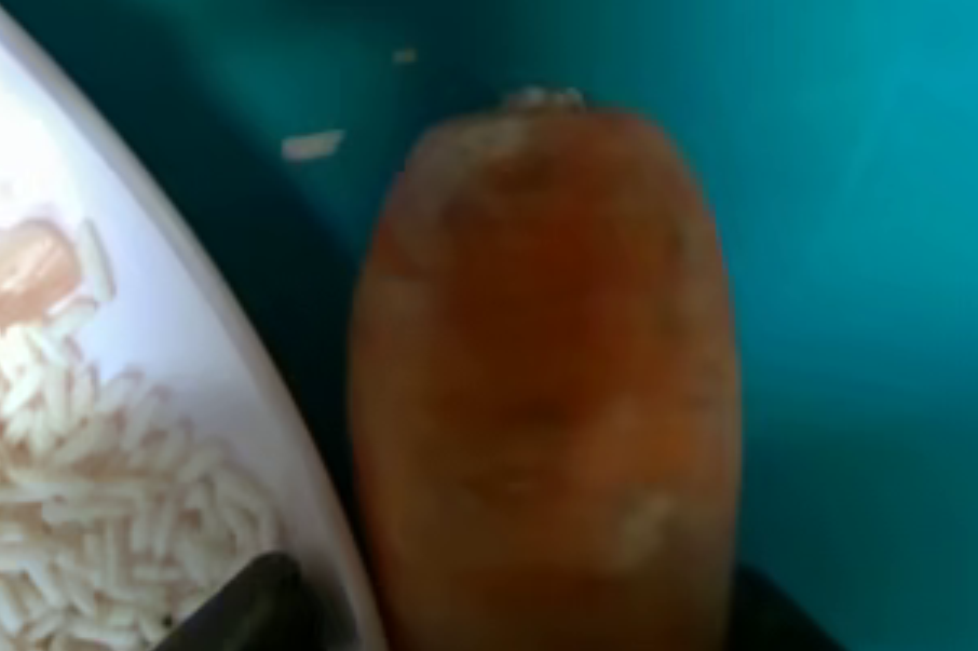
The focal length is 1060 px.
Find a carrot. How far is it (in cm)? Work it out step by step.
Position in the image: (542, 319)
Edges: (357, 461), (736, 461)
Span in pixels = 736 - 357 = 379 px
Physical span ≈ 2.9 cm
Depth = focal length * physical span / span in pixels = 1060 * 2.9 / 379 = 8.1 cm
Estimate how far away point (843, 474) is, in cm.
10.0
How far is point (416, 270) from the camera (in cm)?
7.8
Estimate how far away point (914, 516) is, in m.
0.101
